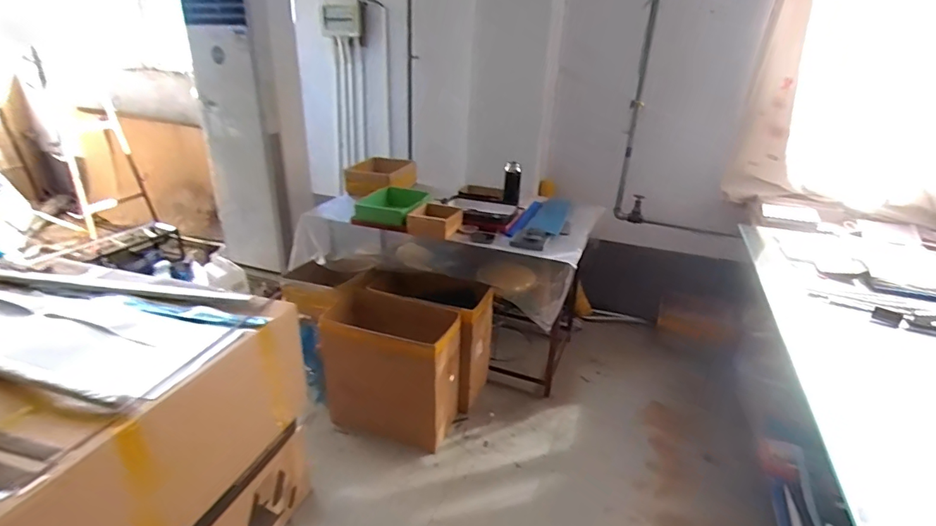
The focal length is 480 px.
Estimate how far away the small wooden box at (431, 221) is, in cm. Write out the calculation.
Opposite edges: (407, 215), (462, 224)
Actual size ≈ 22.6 cm
Apparent size = √((462 - 407)² + (224 - 215)²) = 56 px
Distance from the camera = focal length × actual size / apparent size = 480 × 22.6 / 56 = 193.7 cm
